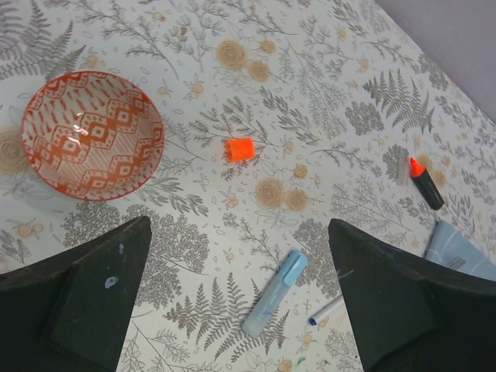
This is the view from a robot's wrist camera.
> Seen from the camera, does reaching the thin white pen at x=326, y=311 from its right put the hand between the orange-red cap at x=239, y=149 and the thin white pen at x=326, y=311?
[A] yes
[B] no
B
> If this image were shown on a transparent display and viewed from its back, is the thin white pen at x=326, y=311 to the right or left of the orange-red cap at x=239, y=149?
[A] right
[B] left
B
